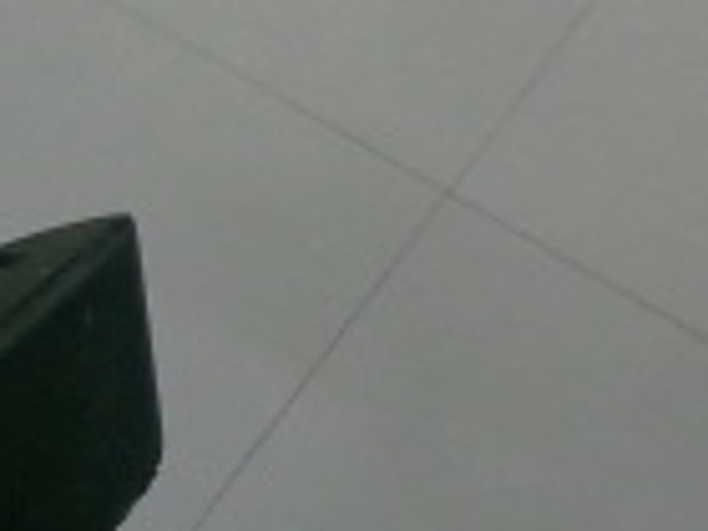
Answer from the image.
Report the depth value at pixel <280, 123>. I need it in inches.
8.8 inches.
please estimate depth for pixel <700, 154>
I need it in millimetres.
Estimated at 199 millimetres.
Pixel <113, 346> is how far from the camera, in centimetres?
8.8 centimetres, roughly.
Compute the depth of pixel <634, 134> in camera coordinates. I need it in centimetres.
20.4 centimetres.
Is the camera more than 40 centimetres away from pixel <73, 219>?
No
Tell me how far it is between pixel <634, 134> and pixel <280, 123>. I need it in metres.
Roughly 0.070 metres in a straight line.
